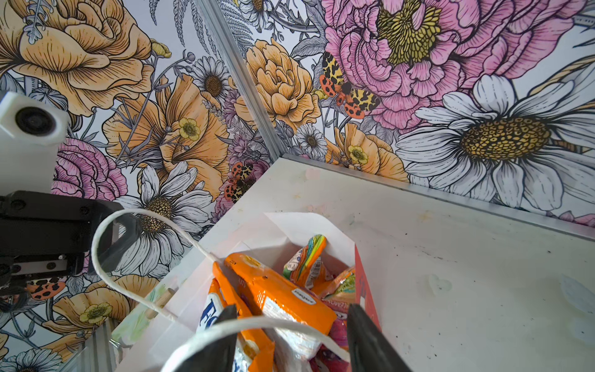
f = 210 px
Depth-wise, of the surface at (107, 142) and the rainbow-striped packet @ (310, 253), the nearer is the rainbow-striped packet @ (310, 253).
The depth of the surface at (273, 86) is 628 mm.
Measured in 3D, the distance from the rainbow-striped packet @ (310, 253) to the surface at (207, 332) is 164 mm.
